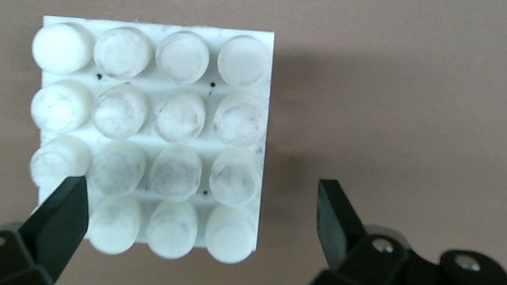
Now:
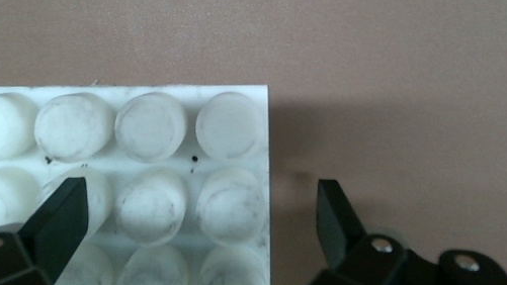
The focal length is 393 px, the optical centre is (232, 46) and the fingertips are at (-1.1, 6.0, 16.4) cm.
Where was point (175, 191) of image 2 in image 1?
[198, 106]
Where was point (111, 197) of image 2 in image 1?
[148, 109]
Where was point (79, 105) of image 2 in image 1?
[129, 37]
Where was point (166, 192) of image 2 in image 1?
[192, 106]
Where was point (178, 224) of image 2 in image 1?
[199, 129]
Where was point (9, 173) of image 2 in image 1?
[72, 84]
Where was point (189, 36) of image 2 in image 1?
out of view
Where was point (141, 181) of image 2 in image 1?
[173, 97]
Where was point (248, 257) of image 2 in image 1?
[248, 157]
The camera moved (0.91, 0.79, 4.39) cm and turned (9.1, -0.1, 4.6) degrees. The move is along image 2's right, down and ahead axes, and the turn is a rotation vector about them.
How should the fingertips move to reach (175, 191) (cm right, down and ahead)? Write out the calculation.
Same point in image 1: (198, 106)
Lens distortion: small
Corrected for the turn = (198, 106) rotated by (-9.1, 0.1, -4.6) degrees = (205, 175)
Shift in x = 205 − 175 = 30 px
Pixels from centre = 205 − 232 = -27 px
Depth = (focal length × move right − pixels from centre × move ahead) ÷ shift = (393 × 0.91 − (-27) × 4.39) ÷ 30 = (357.63 − (-118.53)) ÷ 30 = 476.16 ÷ 30 = 15.9 cm
Right of the camera = (x − centre x) × depth ÷ focal length = (175 − 232) × 15.9 ÷ 393 = -2.3 cm
Down from the camera = (y − centre y) × depth ÷ focal length = (191 − 46) × 15.9 ÷ 393 = 5.9 cm
Offset = (right, down, depth) − fingertips = (-2.3, 5.9, 15.9) − (-1.1, 6.0, 16.4) = (-1.2, -0.1, -0.5) cm
If I closed now, would that point be between the fingertips? yes
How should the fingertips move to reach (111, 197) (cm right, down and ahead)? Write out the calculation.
Same point in image 1: (148, 109)
Lens distortion: small
Corrected for the turn = (148, 109) rotated by (-9.1, 0.1, -4.6) degrees = (153, 182)
Shift in x = 153 − 111 = 42 px
Pixels from centre = 153 − 232 = -79 px
Depth = (focal length × move right − pixels from centre × move ahead) ÷ shift = (393 × 0.91 − (-79) × 4.39) ÷ 42 = (357.63 − (-346.81)) ÷ 42 = 704.44 ÷ 42 = 16.8 cm
Right of the camera = (x − centre x) × depth ÷ focal length = (111 − 232) × 16.8 ÷ 393 = -5.2 cm
Down from the camera = (y − centre y) × depth ÷ focal length = (197 − 46) × 16.8 ÷ 393 = 6.5 cm
Offset = (right, down, depth) − fingertips = (-5.2, 6.5, 16.8) − (-1.1, 6.0, 16.4) = (-4.1, 0.5, 0.4) cm
If I closed now, would that point be between the fingertips? maybe
